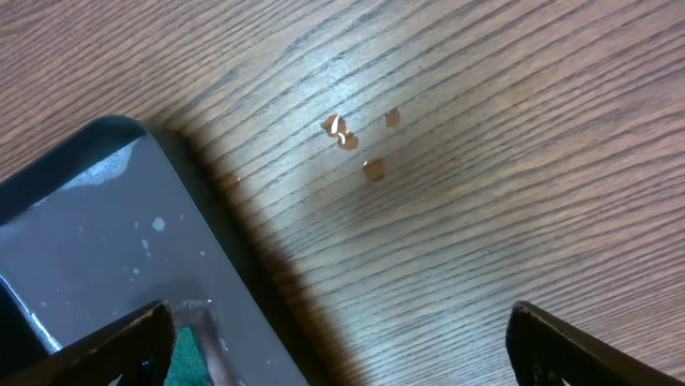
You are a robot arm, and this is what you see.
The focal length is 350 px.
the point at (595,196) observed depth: 19.8 centimeters
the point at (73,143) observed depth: 18.0 centimeters
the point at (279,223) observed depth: 21.9 centimeters
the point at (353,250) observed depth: 21.8 centimeters
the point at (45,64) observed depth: 21.2 centimeters
